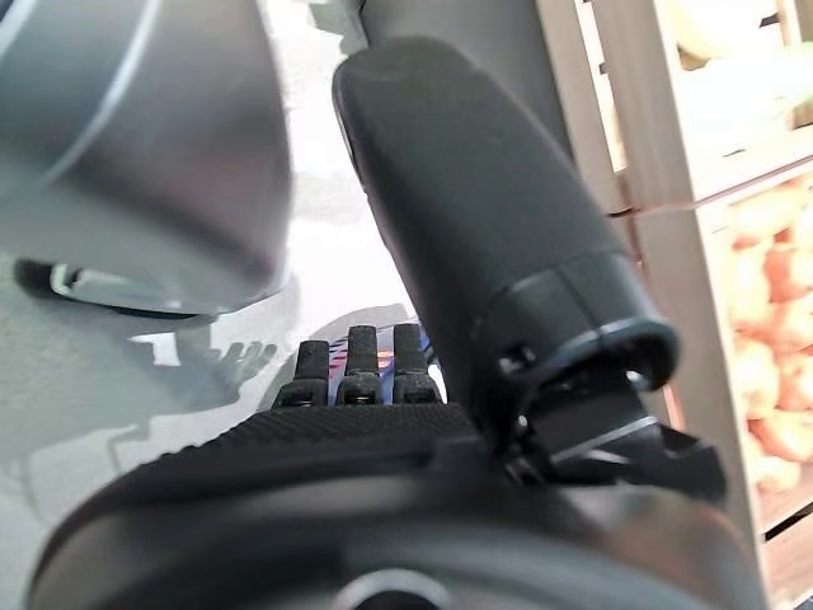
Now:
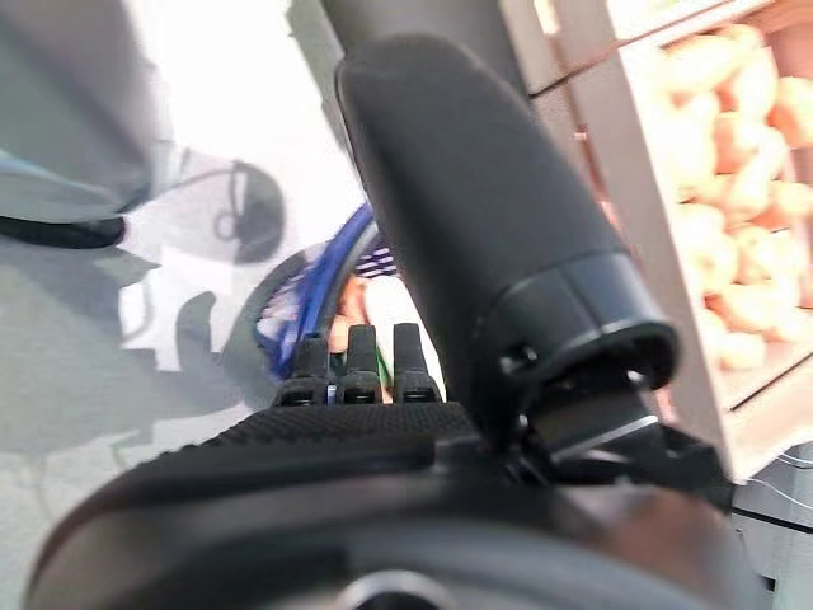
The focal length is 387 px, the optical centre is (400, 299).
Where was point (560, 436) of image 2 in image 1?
on the gripper
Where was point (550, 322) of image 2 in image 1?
on the gripper
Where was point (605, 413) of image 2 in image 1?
on the gripper
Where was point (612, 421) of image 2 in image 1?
on the gripper
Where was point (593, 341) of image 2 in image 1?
on the gripper
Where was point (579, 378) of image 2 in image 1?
on the gripper
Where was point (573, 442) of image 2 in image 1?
on the gripper
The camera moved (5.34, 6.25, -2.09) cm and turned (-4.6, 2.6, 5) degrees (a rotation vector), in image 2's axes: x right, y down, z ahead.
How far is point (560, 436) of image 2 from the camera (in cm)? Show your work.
Match in image 1: it moves with the camera, so can't triangulate
Depth ≈ 5.8 cm
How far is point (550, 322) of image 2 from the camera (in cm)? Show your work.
Match in image 1: it moves with the camera, so can't triangulate
Depth ≈ 5.5 cm
